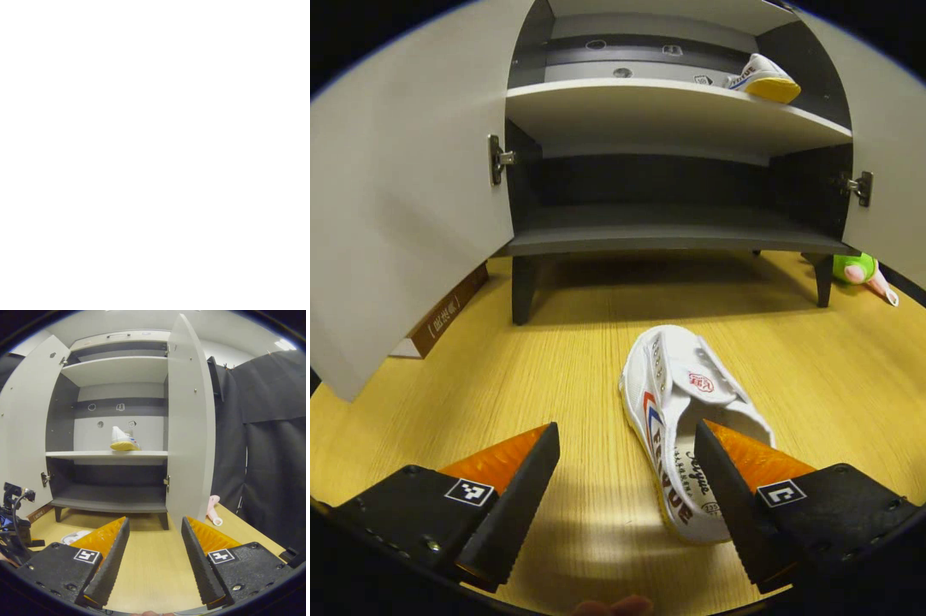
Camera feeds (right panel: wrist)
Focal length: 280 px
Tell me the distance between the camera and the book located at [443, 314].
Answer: 35.0cm
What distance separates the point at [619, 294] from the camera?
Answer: 43.1cm
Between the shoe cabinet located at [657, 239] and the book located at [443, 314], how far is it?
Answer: 32.5cm
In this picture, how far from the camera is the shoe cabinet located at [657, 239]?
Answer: 27.8cm
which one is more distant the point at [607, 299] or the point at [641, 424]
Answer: the point at [607, 299]
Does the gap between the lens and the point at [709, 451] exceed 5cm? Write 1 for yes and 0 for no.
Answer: 1
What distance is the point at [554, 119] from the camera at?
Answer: 29.4cm
